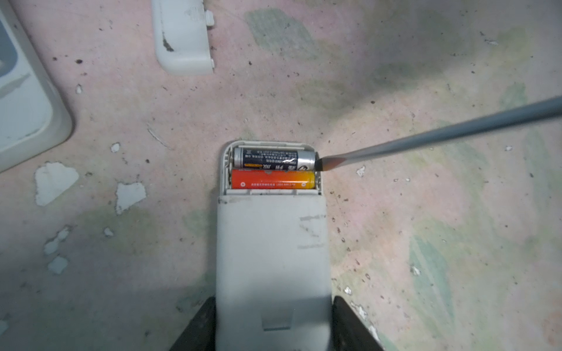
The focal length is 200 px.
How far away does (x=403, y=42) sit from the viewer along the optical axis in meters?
0.127

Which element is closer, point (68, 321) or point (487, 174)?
point (68, 321)

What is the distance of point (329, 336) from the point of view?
0.084 m

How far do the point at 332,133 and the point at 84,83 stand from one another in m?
0.131

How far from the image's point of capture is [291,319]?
8.3cm

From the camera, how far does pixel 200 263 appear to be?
0.095 metres

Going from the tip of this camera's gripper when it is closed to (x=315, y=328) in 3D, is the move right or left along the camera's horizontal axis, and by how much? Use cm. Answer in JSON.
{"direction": "right", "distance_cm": 1.9}

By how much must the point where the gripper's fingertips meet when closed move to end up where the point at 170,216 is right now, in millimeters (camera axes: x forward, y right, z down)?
(2, -49, -40)

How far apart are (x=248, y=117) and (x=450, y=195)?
126 millimetres

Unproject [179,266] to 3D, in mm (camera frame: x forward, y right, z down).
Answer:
(93, -44, 33)

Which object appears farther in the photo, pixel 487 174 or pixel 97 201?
pixel 487 174

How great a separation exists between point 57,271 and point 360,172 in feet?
0.504

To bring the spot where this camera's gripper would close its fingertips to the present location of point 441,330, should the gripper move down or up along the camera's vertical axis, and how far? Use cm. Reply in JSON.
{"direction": "down", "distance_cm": 1.9}

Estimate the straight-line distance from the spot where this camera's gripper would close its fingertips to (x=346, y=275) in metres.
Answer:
0.041

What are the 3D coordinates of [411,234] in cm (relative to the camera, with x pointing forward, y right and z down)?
(11.1, 7.8, 2.3)

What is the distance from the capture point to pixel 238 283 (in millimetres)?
82

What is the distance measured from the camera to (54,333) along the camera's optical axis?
84 mm

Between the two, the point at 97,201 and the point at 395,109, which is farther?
the point at 395,109

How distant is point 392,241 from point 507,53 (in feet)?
0.503

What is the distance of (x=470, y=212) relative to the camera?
118 mm

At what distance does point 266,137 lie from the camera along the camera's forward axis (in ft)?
0.351

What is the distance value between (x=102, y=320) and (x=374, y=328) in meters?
0.130

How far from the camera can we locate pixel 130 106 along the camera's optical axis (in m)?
0.100

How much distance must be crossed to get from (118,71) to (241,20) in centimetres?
7.2

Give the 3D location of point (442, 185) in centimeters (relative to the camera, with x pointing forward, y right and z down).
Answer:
(11.8, 10.1, -0.4)
